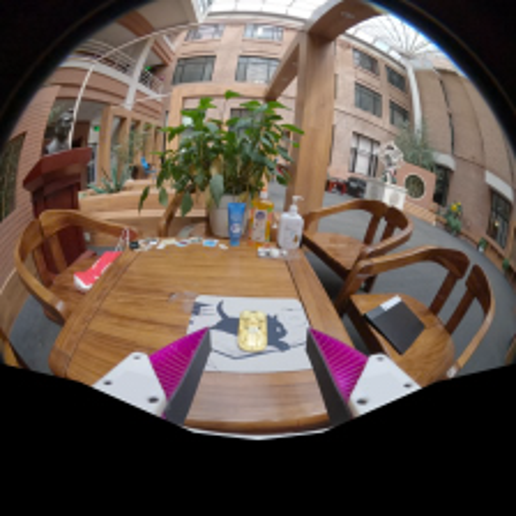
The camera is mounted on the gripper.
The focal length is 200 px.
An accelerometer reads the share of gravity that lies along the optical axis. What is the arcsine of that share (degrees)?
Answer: 28°
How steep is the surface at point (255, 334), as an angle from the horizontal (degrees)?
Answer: 9°
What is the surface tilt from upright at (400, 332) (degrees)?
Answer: 87°
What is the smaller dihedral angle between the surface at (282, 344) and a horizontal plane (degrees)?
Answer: 0°
